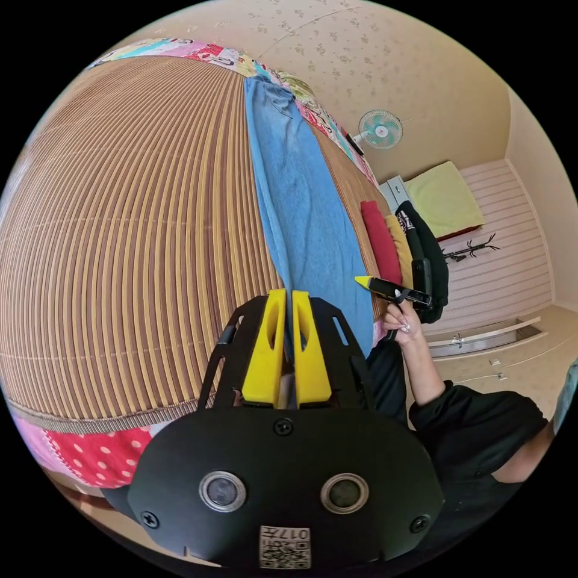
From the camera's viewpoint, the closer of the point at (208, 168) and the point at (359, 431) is the point at (359, 431).
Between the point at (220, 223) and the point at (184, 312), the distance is 10.4 centimeters.
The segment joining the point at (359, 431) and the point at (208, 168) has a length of 27.1 centimeters.
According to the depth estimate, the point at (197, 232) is 14.8 centimeters from the camera.
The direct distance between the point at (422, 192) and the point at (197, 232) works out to 297.4 centimeters.
